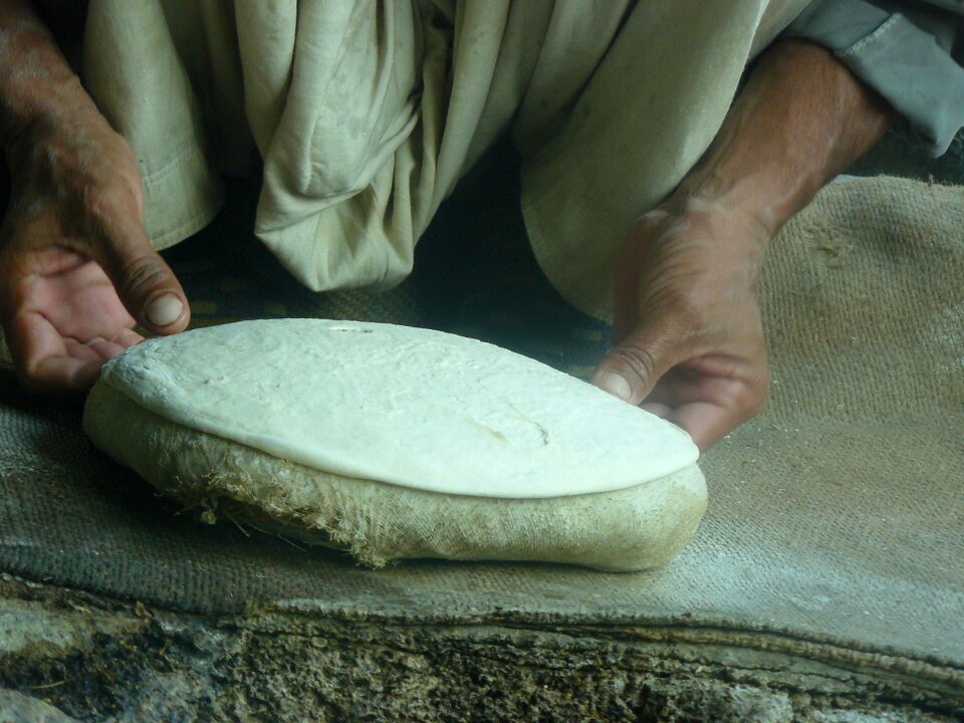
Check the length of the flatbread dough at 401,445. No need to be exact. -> 31 centimeters.
